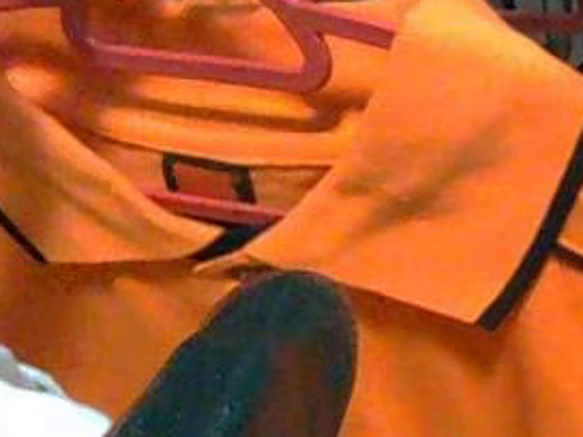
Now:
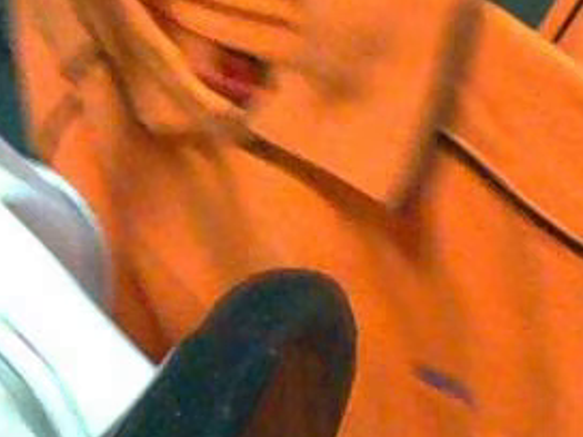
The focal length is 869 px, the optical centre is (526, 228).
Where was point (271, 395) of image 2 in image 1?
on the gripper
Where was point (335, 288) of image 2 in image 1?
on the gripper
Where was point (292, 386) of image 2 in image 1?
on the gripper
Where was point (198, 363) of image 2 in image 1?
on the gripper
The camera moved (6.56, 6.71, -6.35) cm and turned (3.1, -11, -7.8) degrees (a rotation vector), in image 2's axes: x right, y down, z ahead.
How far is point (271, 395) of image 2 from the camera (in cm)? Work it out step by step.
In image 1: it moves with the camera, so can't triangulate
Depth by eye ~ 7.5 cm
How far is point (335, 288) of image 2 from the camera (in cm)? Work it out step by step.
In image 1: it moves with the camera, so can't triangulate
Depth by eye ~ 9.9 cm
